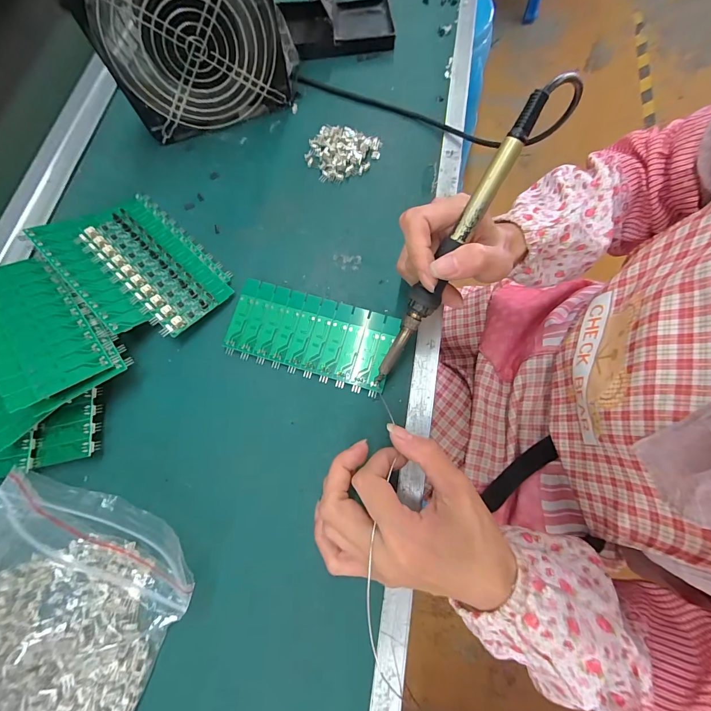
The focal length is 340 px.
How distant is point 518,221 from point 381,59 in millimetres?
276

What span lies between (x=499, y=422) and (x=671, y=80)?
208.3cm

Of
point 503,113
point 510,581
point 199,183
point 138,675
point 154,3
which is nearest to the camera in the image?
point 510,581

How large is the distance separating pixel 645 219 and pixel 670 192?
1.09 inches

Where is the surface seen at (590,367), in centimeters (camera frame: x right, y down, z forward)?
(19.5, 1.0, 27.8)

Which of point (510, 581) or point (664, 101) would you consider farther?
point (664, 101)

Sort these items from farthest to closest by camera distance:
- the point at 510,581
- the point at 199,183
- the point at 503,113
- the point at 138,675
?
the point at 503,113 > the point at 199,183 > the point at 138,675 > the point at 510,581

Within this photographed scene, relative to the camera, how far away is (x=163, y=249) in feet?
0.997

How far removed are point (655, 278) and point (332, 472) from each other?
0.263 m

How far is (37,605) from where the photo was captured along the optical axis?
231mm

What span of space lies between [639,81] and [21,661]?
2.372 metres

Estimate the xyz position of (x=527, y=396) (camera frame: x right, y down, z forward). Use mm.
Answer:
(198, 47, 386)

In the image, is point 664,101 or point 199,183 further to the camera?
point 664,101

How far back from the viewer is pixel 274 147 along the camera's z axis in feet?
1.148

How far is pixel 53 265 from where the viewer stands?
28.4cm

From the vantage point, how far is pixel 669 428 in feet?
0.647

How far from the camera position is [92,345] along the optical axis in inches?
10.03

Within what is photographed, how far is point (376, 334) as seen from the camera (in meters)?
0.277

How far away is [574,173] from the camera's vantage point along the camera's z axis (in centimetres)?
30.3

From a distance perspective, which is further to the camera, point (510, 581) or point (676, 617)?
point (676, 617)

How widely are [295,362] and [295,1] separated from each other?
1.415ft

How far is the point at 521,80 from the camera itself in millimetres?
1556

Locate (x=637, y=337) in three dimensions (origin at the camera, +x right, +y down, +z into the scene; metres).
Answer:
(0.197, -0.012, 0.233)
